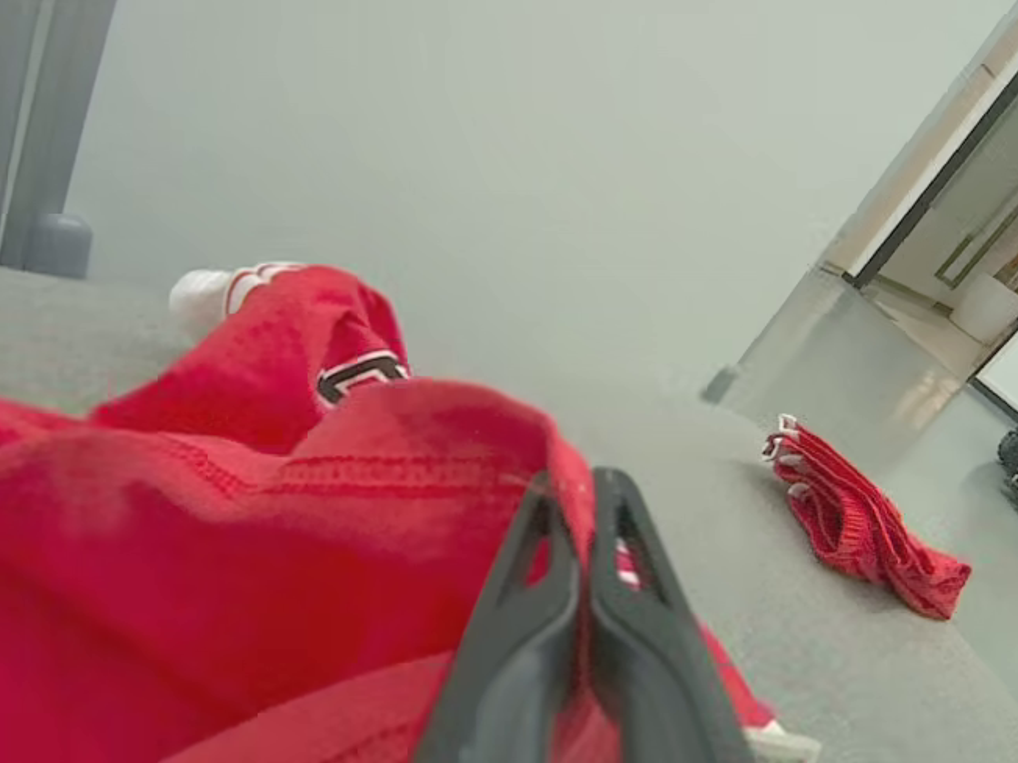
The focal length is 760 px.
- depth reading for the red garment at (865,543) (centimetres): 52.4
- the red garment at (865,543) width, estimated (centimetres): 6.1
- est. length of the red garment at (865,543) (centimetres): 18.5
